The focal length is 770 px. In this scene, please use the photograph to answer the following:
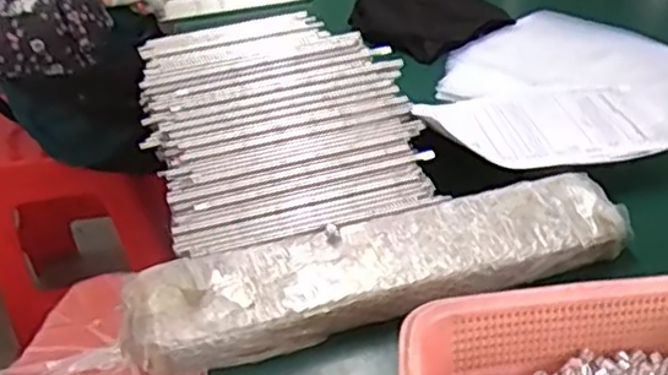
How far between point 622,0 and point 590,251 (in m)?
0.84

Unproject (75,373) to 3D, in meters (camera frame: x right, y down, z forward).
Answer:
(-0.323, 0.233, 0.967)

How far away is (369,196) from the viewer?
75.2cm

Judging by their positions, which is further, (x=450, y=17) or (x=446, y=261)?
(x=450, y=17)

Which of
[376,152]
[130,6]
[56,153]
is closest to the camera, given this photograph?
[376,152]

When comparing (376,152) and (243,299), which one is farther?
(376,152)

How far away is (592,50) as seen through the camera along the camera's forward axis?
1.03 m

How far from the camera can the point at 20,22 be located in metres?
1.03

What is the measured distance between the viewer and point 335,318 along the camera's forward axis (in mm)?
646

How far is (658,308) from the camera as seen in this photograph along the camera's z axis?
0.58 metres

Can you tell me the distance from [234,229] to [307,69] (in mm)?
232

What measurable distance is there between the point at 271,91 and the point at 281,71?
0.03m

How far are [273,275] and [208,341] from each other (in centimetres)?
8.6

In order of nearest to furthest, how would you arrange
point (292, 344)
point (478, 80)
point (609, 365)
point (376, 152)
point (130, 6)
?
point (609, 365) < point (292, 344) < point (376, 152) < point (478, 80) < point (130, 6)

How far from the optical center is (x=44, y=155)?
1.39 metres

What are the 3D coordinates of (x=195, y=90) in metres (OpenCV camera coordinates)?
(-0.145, -0.101, 0.839)

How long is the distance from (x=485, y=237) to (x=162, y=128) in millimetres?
353

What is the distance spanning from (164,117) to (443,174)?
295 millimetres

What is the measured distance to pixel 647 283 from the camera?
0.57 meters

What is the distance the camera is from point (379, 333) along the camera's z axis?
66.0 cm

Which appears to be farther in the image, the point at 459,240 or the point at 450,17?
the point at 450,17

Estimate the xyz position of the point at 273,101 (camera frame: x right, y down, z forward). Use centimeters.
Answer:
(-6.2, -9.0, 83.7)

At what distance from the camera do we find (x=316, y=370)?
2.087ft
